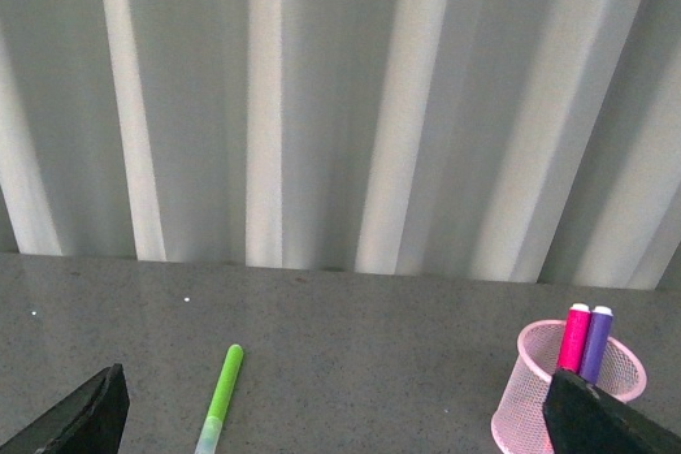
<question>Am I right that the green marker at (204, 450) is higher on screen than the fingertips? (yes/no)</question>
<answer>no</answer>
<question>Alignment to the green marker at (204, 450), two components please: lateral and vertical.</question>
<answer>7.3cm left / 26.2cm down</answer>
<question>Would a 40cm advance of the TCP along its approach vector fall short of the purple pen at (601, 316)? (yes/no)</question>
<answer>no</answer>
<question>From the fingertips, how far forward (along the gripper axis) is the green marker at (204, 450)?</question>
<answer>21.8cm</answer>
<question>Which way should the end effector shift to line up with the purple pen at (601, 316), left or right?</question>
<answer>right</answer>
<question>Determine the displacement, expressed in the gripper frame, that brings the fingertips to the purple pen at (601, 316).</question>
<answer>22.2cm right / 14.1cm down / 23.3cm forward</answer>
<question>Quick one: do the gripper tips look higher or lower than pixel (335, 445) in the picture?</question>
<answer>higher</answer>
